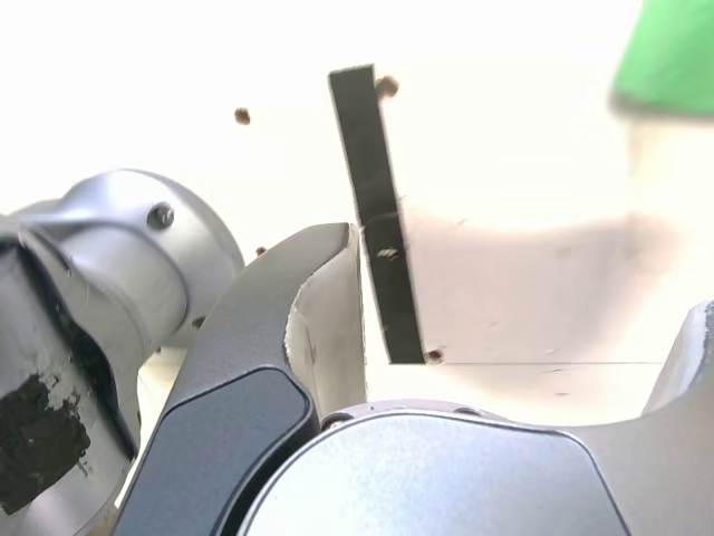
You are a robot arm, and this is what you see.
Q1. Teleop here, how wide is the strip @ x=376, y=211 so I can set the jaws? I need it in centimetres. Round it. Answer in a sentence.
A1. The strip @ x=376, y=211 measures 2 cm across.

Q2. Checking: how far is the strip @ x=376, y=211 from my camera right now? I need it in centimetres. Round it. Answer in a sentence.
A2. The camera sees the strip @ x=376, y=211 at a depth of 20 cm.

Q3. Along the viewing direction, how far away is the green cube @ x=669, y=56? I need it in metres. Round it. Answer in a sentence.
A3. The distance between the lens and the green cube @ x=669, y=56 is 0.15 m.

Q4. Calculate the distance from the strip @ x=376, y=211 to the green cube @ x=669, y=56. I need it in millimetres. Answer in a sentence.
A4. The Euclidean distance from the strip @ x=376, y=211 to the green cube @ x=669, y=56 measures 118 mm.

